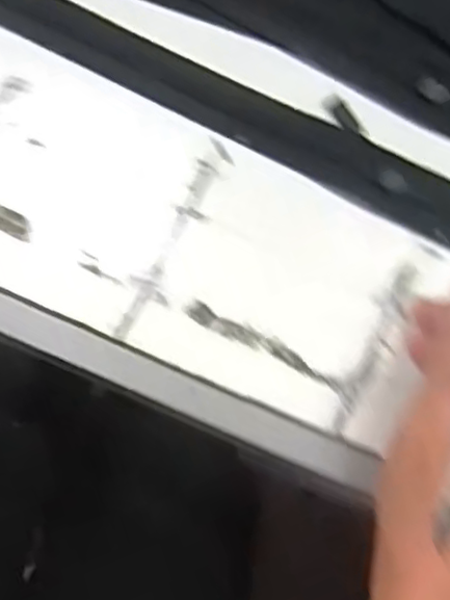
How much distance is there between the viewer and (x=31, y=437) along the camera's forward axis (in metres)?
0.483

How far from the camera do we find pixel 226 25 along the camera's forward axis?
37.9cm

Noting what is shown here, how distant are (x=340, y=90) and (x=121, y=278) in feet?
0.494

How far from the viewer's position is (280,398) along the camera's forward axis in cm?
33.7

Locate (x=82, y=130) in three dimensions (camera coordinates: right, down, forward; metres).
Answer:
(-0.074, -0.088, 0.366)

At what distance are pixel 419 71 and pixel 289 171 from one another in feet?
0.289

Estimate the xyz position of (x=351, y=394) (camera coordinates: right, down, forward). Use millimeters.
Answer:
(61, 45, 333)

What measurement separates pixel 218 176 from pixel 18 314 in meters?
0.122

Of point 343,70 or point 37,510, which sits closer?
point 343,70

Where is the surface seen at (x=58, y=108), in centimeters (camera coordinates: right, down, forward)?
(-8.7, -10.0, 36.9)

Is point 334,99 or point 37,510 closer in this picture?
point 334,99

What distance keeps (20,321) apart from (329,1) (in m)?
0.236

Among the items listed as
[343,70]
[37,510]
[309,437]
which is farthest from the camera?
[37,510]

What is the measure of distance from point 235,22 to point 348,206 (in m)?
0.121

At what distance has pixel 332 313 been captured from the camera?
0.345m

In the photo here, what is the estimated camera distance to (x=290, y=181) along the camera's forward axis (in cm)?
35.7

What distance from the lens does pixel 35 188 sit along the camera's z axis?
362 mm

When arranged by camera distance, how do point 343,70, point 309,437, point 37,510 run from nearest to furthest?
point 309,437, point 343,70, point 37,510

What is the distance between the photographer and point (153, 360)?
34.3cm

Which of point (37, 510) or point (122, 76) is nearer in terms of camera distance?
point (122, 76)

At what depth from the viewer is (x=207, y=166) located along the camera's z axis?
36.3 cm

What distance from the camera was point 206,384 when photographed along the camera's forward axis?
1.124 ft

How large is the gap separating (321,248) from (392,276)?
0.038m
